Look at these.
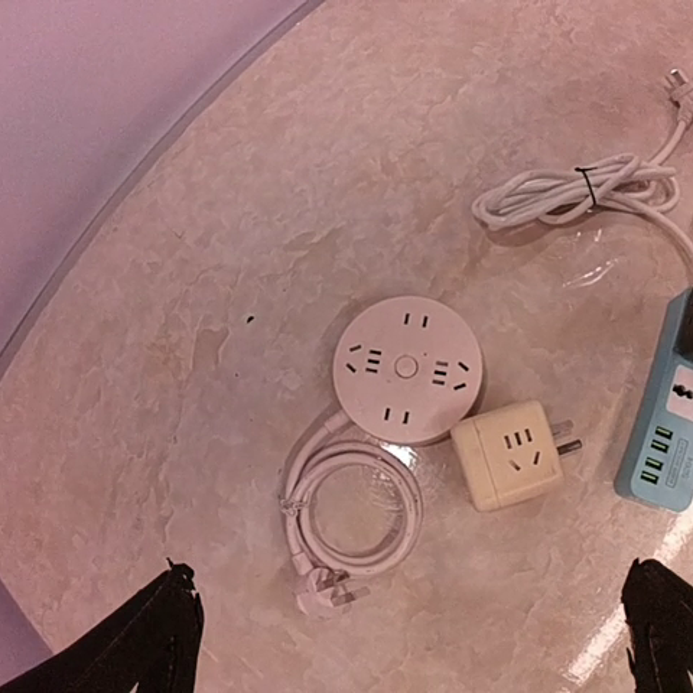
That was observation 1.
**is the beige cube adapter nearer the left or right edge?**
right

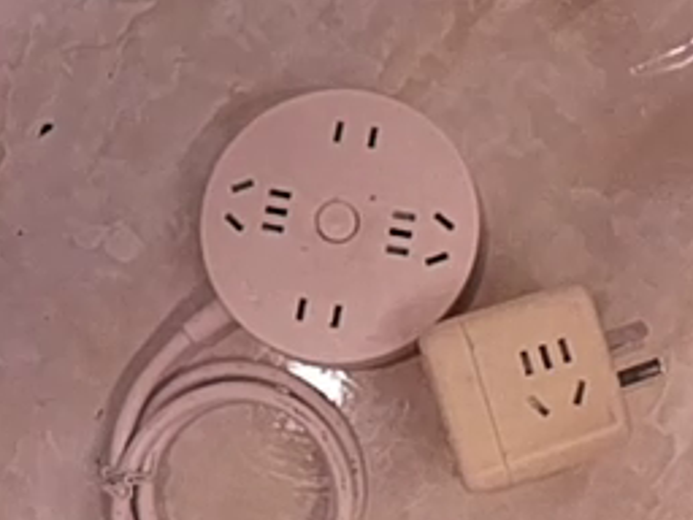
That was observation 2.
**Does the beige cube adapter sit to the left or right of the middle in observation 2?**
right

